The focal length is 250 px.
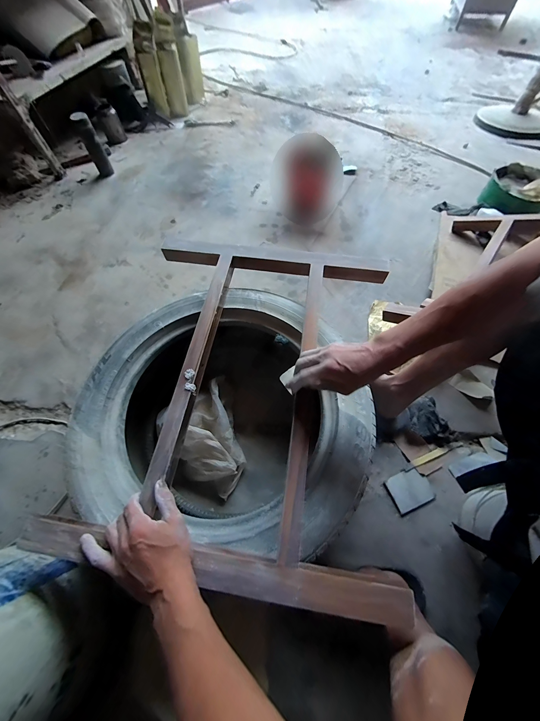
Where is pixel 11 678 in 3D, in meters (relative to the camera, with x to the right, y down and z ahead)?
(-0.309, 0.380, 0.303)

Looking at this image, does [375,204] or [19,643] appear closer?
[19,643]

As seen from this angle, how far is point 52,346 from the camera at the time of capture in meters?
0.77

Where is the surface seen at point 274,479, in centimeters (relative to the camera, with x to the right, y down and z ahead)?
(1.2, 29.0, 61.9)

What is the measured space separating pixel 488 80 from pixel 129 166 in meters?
2.33

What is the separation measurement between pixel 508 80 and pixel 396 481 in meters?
2.64

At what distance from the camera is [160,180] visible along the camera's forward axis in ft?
3.82

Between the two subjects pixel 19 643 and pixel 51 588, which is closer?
pixel 19 643

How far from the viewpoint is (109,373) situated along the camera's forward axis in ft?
1.70

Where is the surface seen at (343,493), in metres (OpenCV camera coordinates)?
(0.121, 0.219, 0.417)

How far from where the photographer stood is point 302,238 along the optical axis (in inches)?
39.46

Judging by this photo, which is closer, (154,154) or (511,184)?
(511,184)

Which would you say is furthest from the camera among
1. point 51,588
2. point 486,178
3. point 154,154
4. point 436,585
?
point 154,154

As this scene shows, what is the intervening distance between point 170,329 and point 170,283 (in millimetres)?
394

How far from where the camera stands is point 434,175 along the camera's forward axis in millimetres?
1179

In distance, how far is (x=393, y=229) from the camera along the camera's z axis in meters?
1.02

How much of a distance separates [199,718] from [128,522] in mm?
205

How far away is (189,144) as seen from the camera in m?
1.29

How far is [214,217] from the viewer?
104.1cm

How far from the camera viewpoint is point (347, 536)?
0.55 m

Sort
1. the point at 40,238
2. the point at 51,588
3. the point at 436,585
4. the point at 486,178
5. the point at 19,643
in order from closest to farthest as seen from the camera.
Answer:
the point at 19,643
the point at 51,588
the point at 436,585
the point at 40,238
the point at 486,178

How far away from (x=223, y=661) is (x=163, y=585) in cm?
11.0

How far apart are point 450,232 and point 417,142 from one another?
2.389ft
